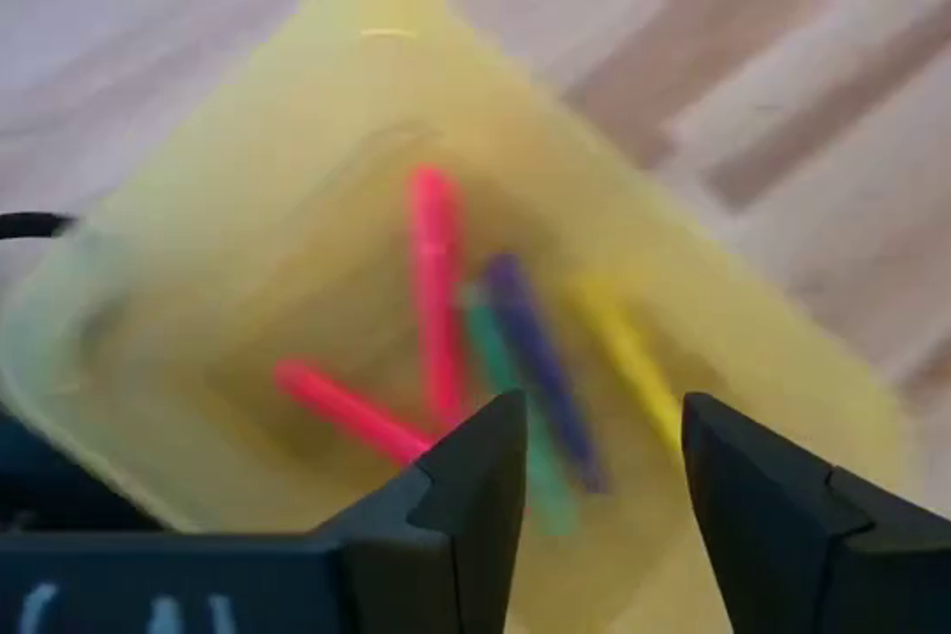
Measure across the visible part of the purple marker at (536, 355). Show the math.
Real span ≈ 8.8 cm
Edges: (494, 257), (595, 491)
Apparent span = sqrt((595 - 494)^2 + (491 - 257)^2) = 255 px
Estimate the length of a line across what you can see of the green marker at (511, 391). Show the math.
Real span ≈ 9.1 cm
Edges: (473, 286), (564, 534)
Apparent span = sqrt((564 - 473)^2 + (534 - 286)^2) = 264 px
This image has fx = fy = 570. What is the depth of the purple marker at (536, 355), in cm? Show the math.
Distance from the camera = focal length * real span / apparent span = 570 * 8.8 / 255 = 19.7 cm
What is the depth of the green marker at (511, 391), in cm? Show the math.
Distance from the camera = focal length * real span / apparent span = 570 * 9.1 / 264 = 19.6 cm
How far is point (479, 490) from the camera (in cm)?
6.7
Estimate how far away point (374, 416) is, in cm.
18.2
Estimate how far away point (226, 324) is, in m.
0.182
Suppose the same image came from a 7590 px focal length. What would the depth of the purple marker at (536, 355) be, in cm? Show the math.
Distance from the camera = focal length * real span / apparent span = 7590 * 8.8 / 255 = 261.9 cm
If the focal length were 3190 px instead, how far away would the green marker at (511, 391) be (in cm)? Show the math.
Distance from the camera = focal length * real span / apparent span = 3190 * 9.1 / 264 = 110.0 cm
